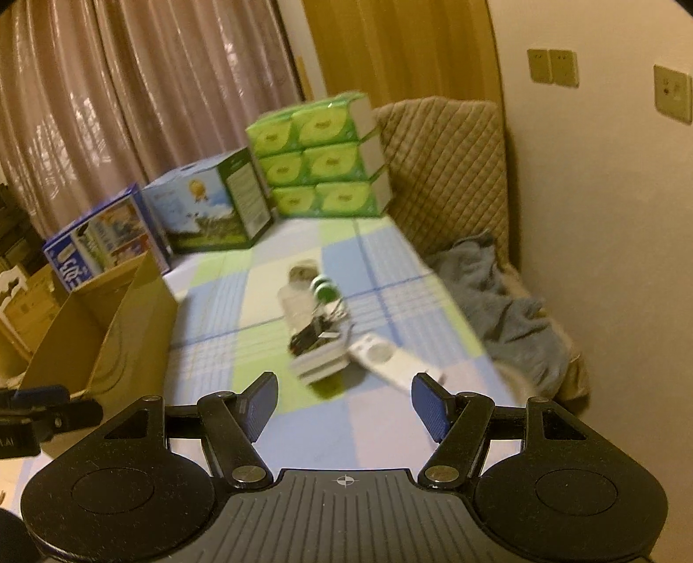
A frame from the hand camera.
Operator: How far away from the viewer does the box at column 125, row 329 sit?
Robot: Somewhere near 37.3 cm.
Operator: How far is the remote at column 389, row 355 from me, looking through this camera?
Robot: The depth is 36.7 cm.
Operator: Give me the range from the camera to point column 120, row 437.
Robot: Close to 5.9 cm.
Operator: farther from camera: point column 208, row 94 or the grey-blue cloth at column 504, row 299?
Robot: That would be point column 208, row 94.
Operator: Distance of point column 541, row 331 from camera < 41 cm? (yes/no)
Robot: No
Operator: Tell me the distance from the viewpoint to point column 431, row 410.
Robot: Close to 10.2 cm.
